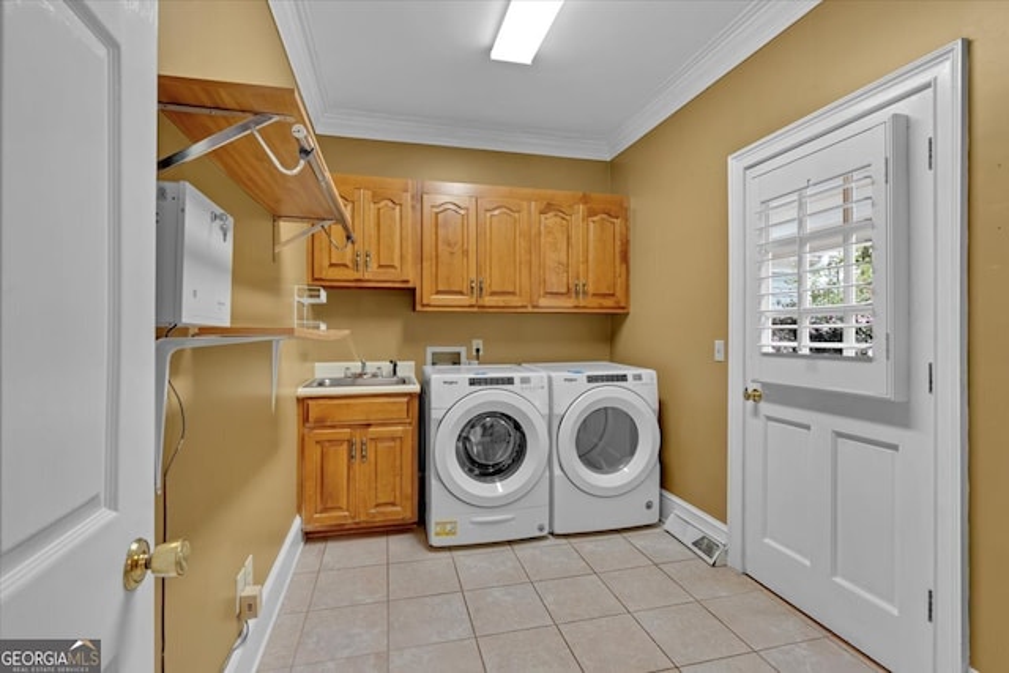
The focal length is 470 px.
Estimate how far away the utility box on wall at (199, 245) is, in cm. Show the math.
Endpoints: (187, 182), (187, 326)
Physical size ≈ 27.3 cm
Size in the image = 326 - 182 = 144 px
Distance from the camera = focal length × physical size / size in the image = 470 × 27.3 / 144 = 89.1 cm
